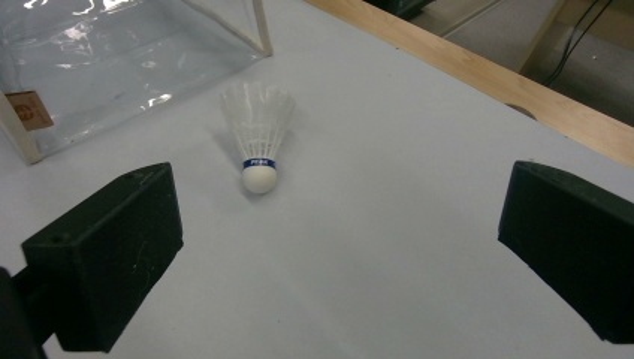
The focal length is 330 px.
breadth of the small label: 18 mm
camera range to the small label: 240 mm
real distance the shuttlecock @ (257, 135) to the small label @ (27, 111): 169 mm
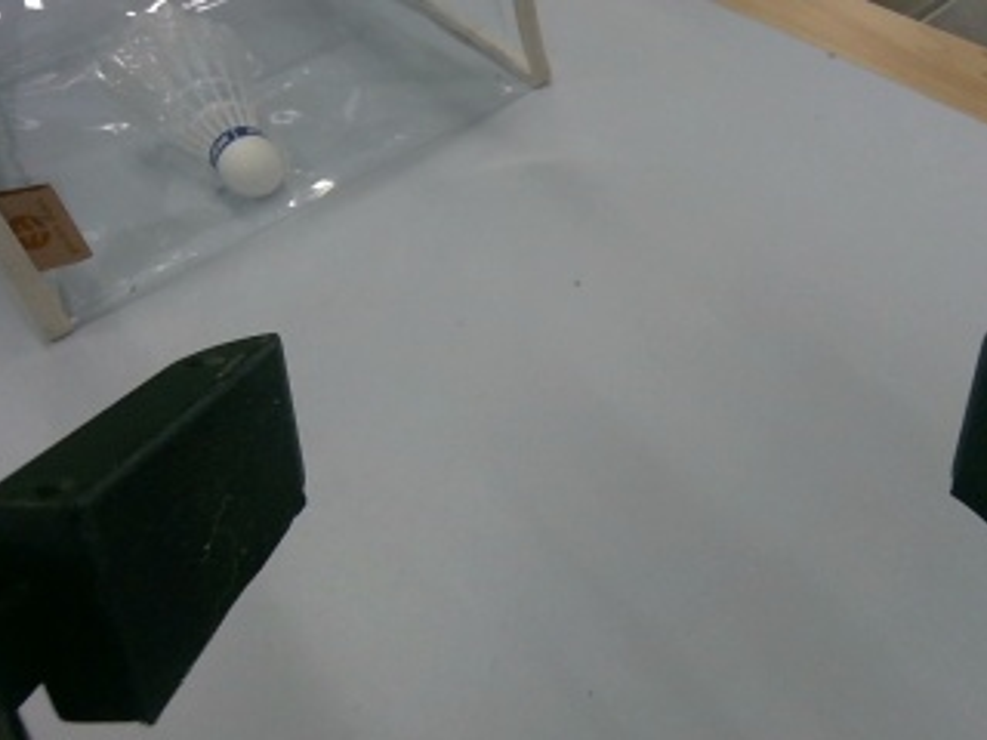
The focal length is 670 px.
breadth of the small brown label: 17 mm
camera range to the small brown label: 231 mm
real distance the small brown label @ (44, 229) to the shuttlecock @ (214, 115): 115 mm
